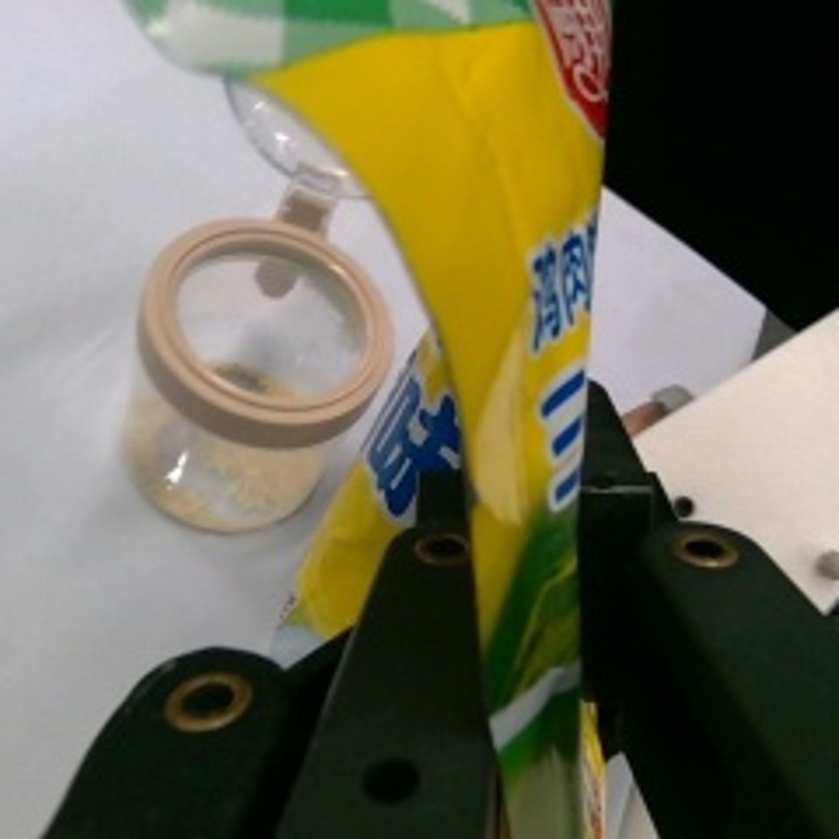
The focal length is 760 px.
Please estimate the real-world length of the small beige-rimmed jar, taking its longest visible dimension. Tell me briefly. 0.124 meters, roughly.
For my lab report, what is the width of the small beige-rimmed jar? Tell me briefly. That'd be about 0.072 meters.
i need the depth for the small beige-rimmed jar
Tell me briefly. About 0.280 meters.
